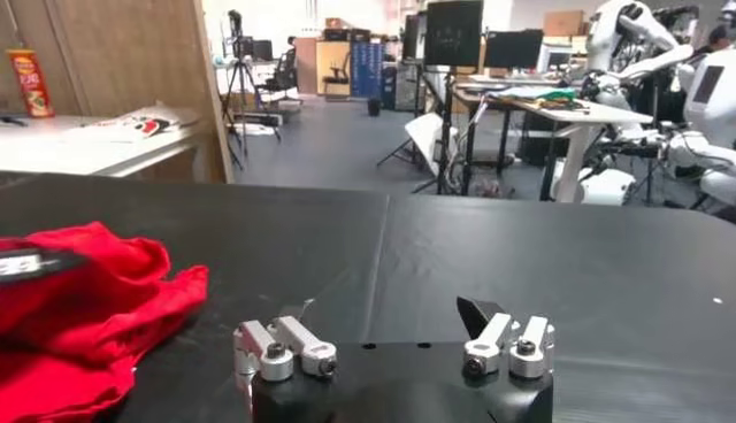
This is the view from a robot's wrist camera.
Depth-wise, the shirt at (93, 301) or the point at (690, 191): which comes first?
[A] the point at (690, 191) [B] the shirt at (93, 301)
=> B
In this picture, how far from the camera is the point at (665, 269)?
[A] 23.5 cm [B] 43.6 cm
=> B
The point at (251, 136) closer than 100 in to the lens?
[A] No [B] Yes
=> A
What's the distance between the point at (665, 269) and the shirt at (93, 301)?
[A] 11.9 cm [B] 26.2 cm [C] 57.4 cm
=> C
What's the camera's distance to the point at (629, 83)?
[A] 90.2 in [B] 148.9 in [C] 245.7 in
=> A
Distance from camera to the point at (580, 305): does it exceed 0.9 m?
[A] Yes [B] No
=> B
